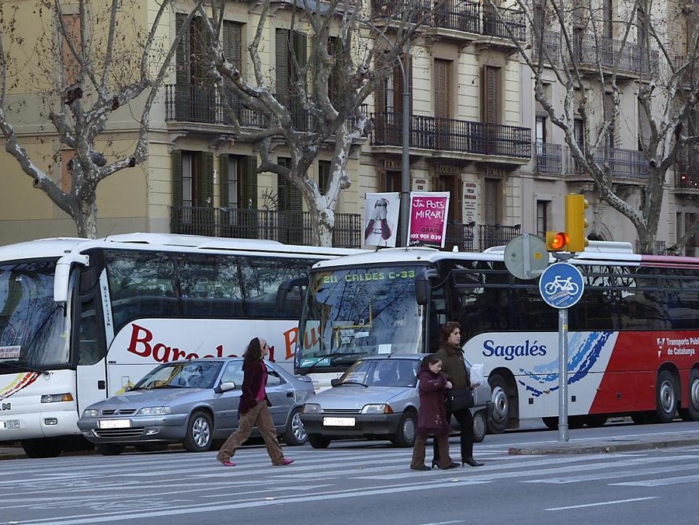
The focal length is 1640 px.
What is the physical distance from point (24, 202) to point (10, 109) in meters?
2.77

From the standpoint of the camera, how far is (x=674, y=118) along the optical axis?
44992 millimetres

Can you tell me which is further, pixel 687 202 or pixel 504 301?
pixel 687 202

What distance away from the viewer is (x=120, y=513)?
1399 cm

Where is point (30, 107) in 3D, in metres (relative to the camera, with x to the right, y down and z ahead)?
(-8.98, -4.35, 45.94)

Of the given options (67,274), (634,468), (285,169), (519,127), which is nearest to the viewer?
(634,468)

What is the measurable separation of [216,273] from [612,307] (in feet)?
26.2

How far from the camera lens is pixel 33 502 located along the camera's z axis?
15382mm

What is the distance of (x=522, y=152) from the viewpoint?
56420 mm

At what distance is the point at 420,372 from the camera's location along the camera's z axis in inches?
747

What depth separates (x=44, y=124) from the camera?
45.9 metres

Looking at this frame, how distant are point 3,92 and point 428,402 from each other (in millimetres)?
17154

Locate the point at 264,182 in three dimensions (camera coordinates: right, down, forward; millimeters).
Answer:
(-2551, -2400, 49107)

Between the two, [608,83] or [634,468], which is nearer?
[634,468]

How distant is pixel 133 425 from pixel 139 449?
13.0ft

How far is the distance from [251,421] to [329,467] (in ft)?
4.32

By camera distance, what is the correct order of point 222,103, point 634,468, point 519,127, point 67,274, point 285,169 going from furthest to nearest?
point 519,127 → point 222,103 → point 285,169 → point 67,274 → point 634,468

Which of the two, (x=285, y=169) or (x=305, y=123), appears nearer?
(x=285, y=169)

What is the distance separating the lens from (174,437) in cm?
2408

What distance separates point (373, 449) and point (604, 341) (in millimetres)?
8651

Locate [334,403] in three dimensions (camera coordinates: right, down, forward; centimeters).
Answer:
(-22, 202, 2358)

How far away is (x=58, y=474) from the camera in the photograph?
19745 millimetres

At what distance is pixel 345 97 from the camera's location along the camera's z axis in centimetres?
3607
